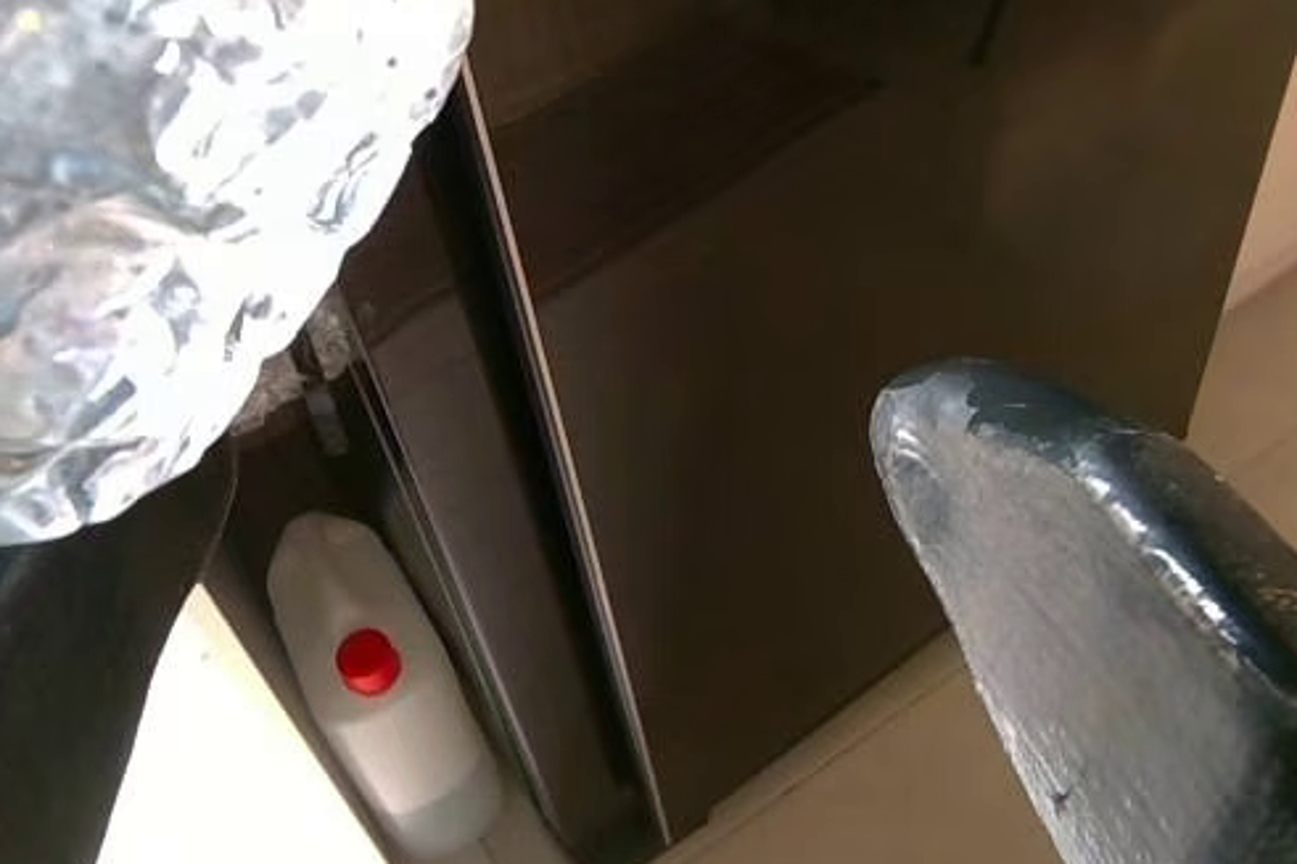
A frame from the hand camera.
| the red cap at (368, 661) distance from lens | 68.0 cm |
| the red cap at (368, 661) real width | 3.9 cm |
